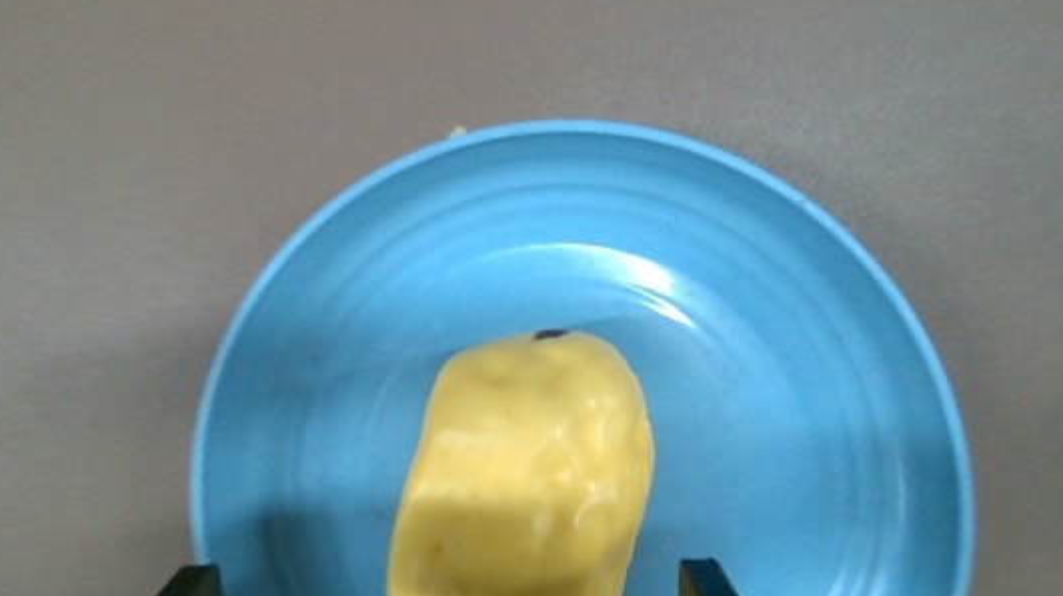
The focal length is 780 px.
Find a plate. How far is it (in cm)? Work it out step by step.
Pixel: (811, 467)
Edge pixels: (195, 447), (965, 447)
Span in pixels = 965 − 195 = 770 px
Real span ≈ 19.2 cm
Depth = focal length × real span / span in pixels = 780 × 19.2 / 770 = 19.4 cm
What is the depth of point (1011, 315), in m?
0.20
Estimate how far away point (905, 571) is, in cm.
19.1
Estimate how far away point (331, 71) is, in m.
0.22
